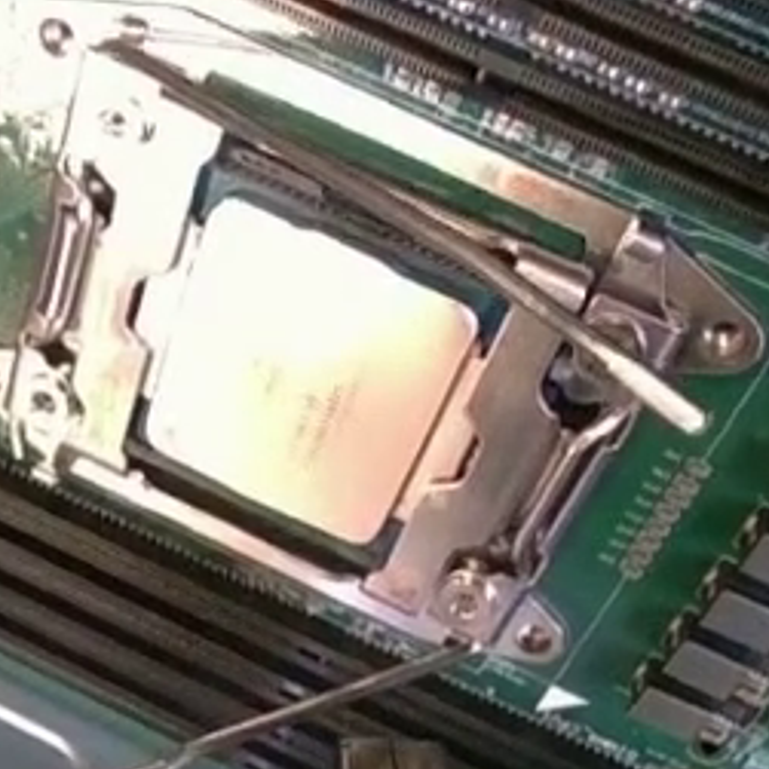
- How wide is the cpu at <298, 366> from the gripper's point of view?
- Roughly 0.038 m.
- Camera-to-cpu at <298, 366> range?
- About 0.161 m from the camera.
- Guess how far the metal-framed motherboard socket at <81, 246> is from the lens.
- The camera is 0.165 m from the metal-framed motherboard socket at <81, 246>.
